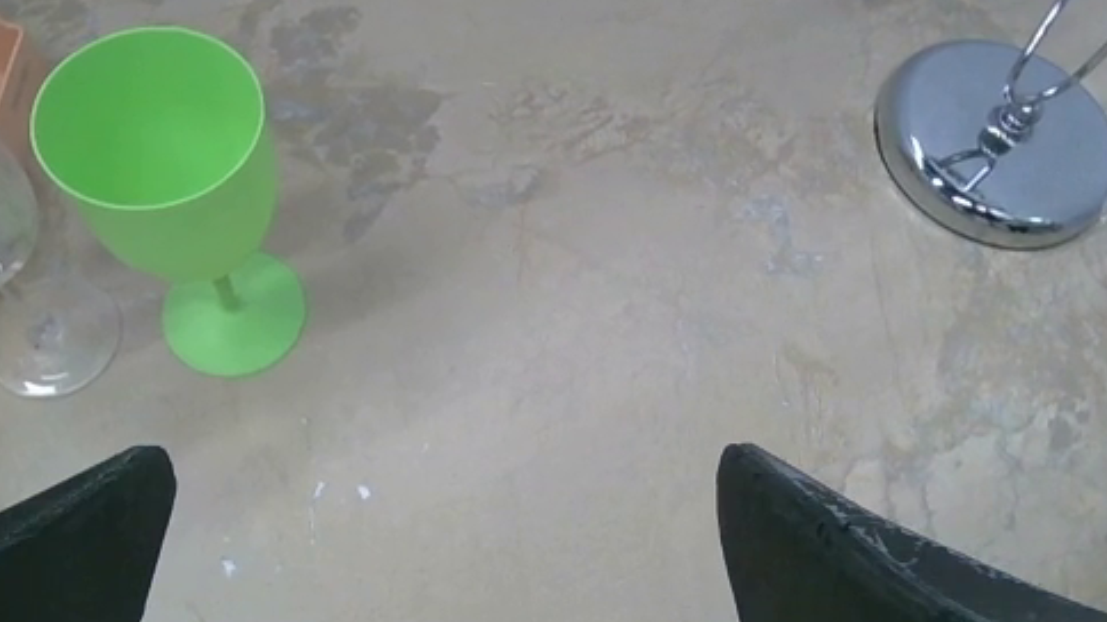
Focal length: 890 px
> Before the grasp: does the green cup at [152, 136] fit within a 0.037m grip aperture?
No.
